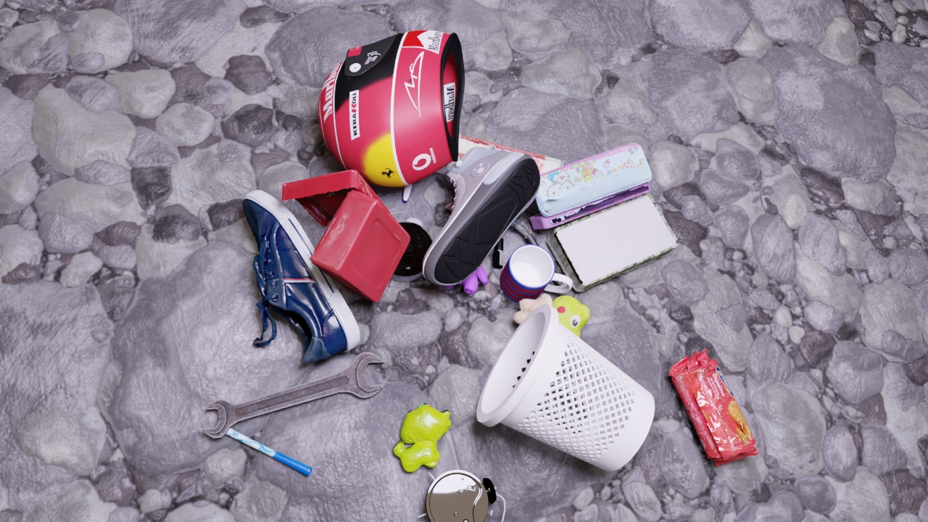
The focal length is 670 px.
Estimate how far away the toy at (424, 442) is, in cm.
98.5
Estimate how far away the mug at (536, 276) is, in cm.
108.1
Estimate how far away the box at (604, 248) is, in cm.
114.2
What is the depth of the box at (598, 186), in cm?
113.4
